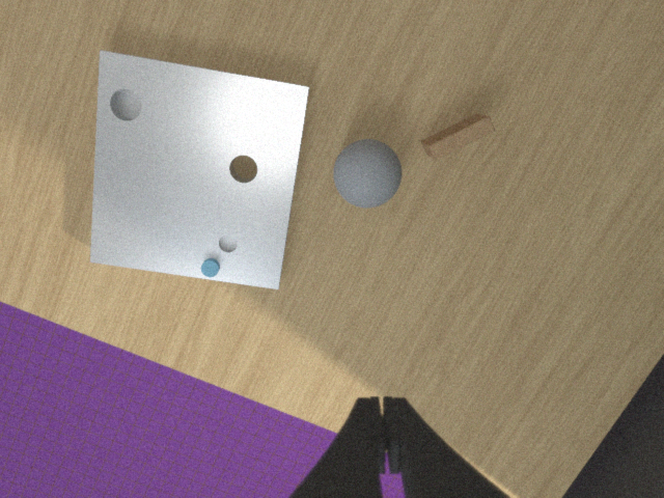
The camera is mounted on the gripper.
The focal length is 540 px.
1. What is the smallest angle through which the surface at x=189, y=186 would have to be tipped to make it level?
0°
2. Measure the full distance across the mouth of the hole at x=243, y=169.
2.3 cm
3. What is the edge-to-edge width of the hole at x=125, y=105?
2.5 cm
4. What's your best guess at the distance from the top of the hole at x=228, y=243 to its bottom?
0.7 cm
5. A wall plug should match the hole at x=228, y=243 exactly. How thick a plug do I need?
1.6 cm
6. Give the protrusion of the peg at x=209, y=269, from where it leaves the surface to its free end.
0.7 cm
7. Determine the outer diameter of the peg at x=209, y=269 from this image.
1.5 cm
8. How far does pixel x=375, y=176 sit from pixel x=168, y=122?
17.2 cm
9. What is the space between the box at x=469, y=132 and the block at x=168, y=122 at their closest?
10.2 cm
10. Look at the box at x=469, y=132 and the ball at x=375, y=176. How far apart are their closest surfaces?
2.6 cm
